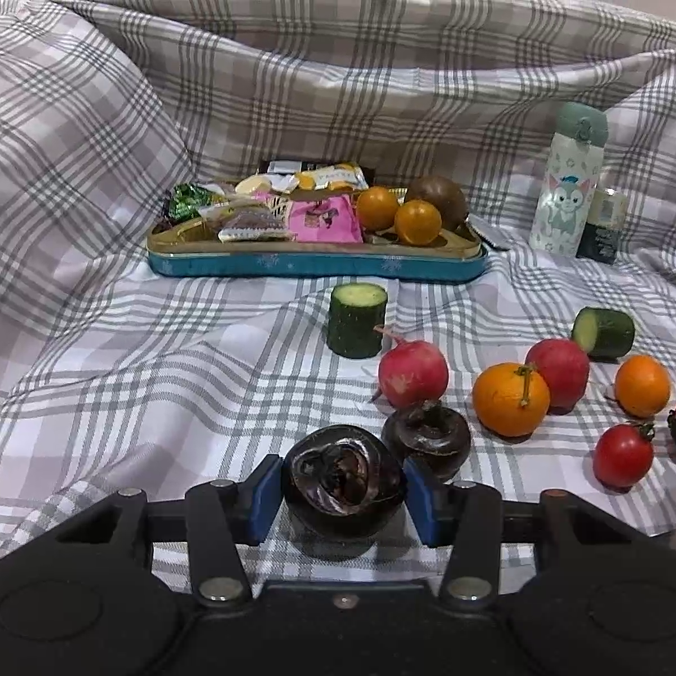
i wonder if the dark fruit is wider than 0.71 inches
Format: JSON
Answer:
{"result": true}
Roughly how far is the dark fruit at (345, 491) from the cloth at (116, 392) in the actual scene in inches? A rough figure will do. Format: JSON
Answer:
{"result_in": 5}
